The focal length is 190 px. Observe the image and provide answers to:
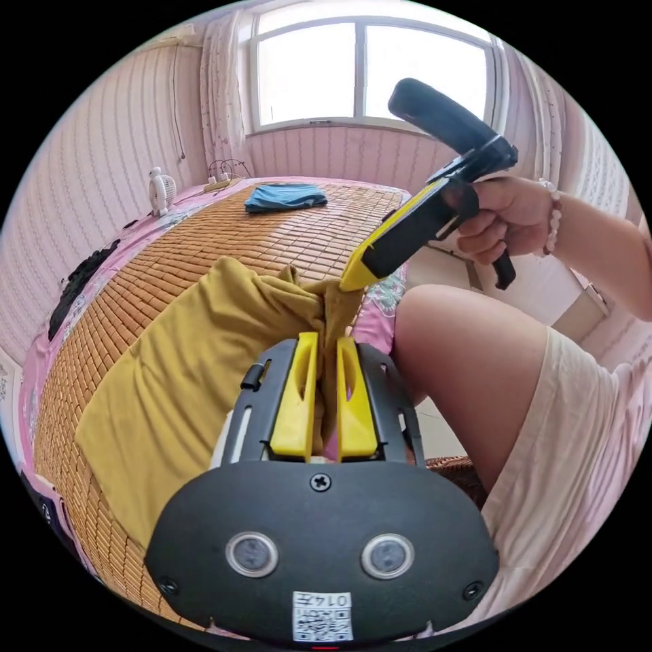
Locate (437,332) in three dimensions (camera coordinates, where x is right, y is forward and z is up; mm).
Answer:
(169, 268, 1)

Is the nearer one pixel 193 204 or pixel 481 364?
pixel 481 364

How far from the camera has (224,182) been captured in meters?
1.057

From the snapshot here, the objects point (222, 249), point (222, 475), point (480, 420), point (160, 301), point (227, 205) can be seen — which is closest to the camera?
point (222, 475)

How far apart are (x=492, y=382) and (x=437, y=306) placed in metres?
0.149

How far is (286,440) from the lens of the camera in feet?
0.202

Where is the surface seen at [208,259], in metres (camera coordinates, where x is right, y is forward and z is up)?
(-0.329, 0.447, 0.203)

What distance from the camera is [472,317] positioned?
232 millimetres

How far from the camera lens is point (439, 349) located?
0.262 m

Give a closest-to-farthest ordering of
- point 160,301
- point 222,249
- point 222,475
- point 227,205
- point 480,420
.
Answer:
point 222,475, point 480,420, point 160,301, point 222,249, point 227,205

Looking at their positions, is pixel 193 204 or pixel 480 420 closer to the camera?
pixel 480 420

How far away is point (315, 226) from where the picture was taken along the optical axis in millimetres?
536

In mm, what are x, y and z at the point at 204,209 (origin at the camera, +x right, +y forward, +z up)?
(-653, 765, 653)

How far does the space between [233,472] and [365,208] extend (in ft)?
2.670

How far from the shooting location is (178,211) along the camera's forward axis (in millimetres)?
833

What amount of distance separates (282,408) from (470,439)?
0.276 metres

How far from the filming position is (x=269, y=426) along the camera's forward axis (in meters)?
0.065

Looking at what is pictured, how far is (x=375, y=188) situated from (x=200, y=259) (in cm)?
95.6

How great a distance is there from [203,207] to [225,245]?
2.139 feet

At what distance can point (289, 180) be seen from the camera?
972 mm

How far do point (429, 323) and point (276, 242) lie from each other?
43.2 cm

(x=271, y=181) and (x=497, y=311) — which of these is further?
(x=271, y=181)

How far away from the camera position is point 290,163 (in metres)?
1.416
